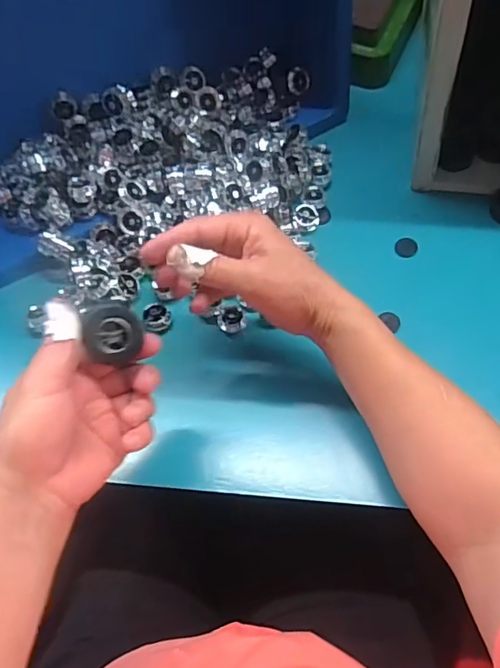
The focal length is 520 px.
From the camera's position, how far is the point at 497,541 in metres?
0.286

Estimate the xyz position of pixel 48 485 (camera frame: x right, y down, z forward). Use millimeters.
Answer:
(-111, 88, 303)

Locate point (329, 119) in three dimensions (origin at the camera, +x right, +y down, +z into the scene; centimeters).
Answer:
(9.1, -22.4, 60.1)

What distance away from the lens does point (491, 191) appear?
1.754 feet

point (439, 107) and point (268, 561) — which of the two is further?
point (268, 561)

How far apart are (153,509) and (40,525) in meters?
0.273

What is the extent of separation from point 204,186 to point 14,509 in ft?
1.124

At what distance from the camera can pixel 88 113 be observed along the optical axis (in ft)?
1.858

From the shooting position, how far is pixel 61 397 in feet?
1.024

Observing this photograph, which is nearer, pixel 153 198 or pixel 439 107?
pixel 439 107

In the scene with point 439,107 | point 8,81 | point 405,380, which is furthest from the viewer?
point 8,81

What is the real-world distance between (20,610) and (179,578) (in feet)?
0.908

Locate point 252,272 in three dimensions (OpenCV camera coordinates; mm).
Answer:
(4, -37, 360)

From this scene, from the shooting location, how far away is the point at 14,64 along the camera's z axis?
0.586 m

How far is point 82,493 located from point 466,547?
0.786ft

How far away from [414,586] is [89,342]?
374 millimetres

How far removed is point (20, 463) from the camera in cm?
29.4

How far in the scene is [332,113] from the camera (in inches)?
23.42

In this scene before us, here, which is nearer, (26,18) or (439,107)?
(439,107)

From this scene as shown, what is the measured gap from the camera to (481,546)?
0.292m

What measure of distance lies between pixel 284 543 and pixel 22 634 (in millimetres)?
303

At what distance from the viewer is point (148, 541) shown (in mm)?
548

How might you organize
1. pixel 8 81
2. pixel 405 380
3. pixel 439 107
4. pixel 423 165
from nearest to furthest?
pixel 405 380 < pixel 439 107 < pixel 423 165 < pixel 8 81
